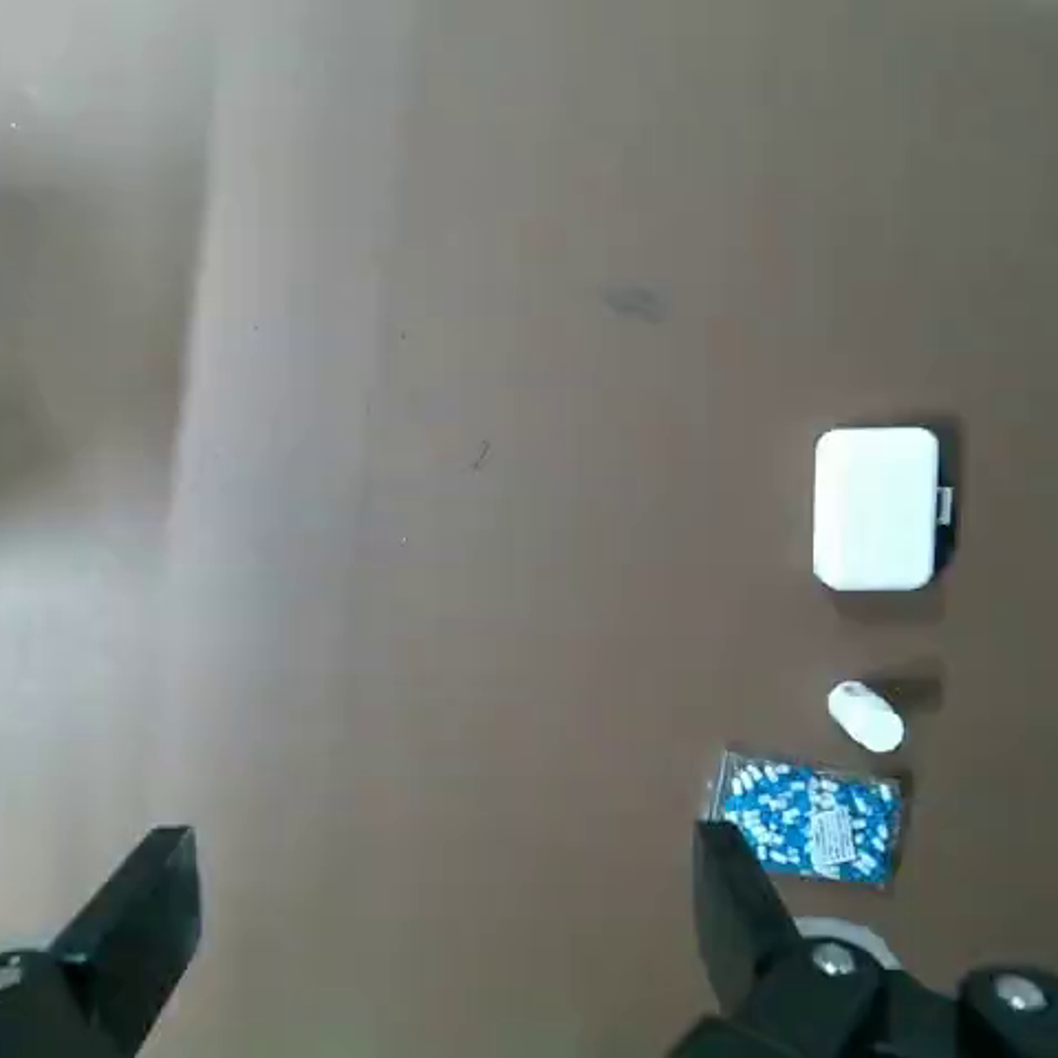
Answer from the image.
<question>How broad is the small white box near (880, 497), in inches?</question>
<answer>Approx. 3.2 inches</answer>
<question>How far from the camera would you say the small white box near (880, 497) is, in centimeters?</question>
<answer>Approx. 56.1 centimeters</answer>
